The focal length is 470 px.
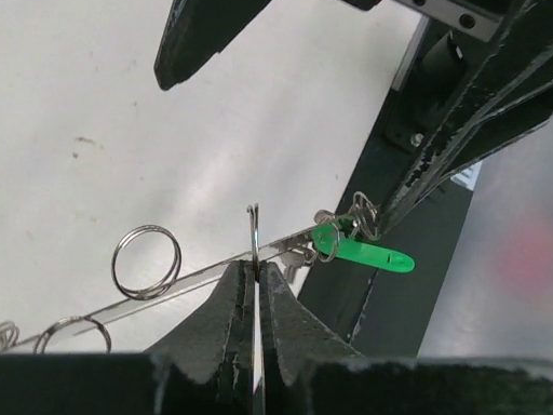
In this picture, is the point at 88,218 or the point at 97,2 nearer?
the point at 88,218

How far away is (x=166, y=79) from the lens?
6.60 inches

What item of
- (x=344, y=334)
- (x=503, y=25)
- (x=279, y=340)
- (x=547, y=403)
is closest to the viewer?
(x=547, y=403)

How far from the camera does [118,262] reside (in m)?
0.397

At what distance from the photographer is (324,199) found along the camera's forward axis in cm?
46.0

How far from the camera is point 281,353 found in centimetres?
7.5

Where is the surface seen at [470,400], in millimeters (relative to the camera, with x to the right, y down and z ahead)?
(13, 13, 32)

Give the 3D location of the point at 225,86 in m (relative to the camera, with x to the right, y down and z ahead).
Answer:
(-0.051, -0.118, 0.461)

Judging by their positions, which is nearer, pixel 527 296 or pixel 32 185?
pixel 32 185

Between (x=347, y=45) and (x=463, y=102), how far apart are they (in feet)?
1.351

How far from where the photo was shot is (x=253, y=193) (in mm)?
442

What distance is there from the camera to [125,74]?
0.439m

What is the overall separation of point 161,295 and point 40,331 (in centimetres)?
9.9

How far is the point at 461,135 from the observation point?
13.4cm

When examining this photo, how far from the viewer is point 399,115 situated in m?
0.498

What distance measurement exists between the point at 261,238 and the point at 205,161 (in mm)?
89

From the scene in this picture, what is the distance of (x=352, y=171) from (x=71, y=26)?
303 millimetres

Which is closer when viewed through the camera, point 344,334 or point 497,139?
point 497,139

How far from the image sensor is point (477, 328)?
1.543 ft

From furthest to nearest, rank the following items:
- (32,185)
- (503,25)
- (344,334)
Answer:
(344,334), (32,185), (503,25)

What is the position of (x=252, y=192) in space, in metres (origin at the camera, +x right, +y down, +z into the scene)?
(-0.023, -0.014, 0.442)

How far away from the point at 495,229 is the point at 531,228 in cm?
4.8

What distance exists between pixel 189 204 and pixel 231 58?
15.7cm
